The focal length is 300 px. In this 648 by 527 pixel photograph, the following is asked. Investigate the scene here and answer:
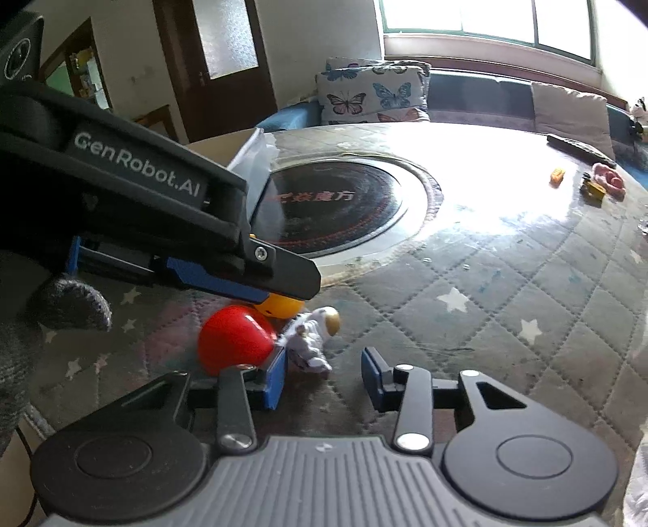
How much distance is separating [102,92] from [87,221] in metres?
3.475

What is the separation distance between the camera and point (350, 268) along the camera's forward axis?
23.7cm

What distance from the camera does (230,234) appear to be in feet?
0.234

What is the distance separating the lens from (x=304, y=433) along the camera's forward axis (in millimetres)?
145

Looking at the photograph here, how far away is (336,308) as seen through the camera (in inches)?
8.19

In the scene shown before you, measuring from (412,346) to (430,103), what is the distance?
181.4 centimetres

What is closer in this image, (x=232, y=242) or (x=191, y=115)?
(x=232, y=242)

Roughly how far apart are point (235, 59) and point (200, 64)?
0.301 meters

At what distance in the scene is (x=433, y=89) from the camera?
56.78 inches

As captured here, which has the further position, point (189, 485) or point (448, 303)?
point (448, 303)

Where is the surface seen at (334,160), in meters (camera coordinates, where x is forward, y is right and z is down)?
(0.424, 0.017, -0.179)

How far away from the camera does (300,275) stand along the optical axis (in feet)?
0.389

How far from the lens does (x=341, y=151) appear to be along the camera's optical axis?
17.60 inches

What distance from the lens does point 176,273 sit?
0.130 meters

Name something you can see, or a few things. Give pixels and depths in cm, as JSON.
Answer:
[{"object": "small white figurine", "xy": [314, 341], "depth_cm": 15.9}, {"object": "red ball", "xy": [233, 339], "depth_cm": 16.6}, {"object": "butterfly cushion", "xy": [373, 97], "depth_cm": 137.5}]

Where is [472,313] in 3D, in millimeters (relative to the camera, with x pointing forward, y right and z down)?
(184, 100, 22)

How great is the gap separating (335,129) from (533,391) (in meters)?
0.578

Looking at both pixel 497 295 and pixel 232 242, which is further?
pixel 497 295
